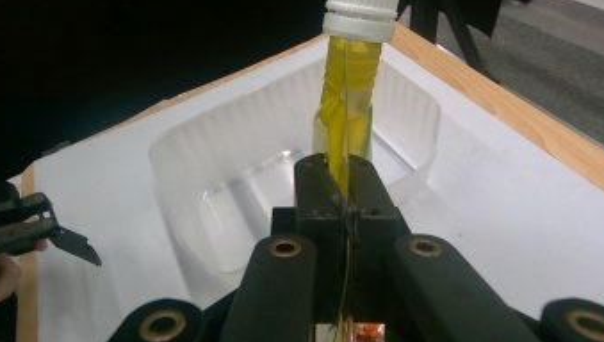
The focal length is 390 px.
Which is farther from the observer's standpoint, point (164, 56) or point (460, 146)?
point (164, 56)

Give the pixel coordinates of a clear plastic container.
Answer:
(214, 182)

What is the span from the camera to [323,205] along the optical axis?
0.08 m

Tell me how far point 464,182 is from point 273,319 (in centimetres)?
35.8

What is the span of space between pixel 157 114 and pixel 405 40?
14.86 inches

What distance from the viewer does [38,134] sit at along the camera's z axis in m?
1.21

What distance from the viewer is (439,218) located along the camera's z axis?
1.164 ft

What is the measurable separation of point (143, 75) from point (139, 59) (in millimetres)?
60

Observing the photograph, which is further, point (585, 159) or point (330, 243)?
point (585, 159)

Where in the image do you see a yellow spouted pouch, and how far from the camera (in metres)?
(348, 91), 0.110 metres

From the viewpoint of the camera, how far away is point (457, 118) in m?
0.43

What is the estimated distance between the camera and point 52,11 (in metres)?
1.02

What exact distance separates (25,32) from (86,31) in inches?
5.82

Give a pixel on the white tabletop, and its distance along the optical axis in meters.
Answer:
[524, 218], 0.341 meters

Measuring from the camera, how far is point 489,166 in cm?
38.3

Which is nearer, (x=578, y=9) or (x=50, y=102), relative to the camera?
(x=50, y=102)

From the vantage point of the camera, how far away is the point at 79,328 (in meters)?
0.34

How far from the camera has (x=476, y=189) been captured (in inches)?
14.48

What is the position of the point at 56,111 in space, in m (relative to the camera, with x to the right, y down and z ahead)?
(-0.773, -0.187, 1.195)

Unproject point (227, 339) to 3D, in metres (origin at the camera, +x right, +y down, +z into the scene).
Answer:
(-0.010, 0.022, 0.051)
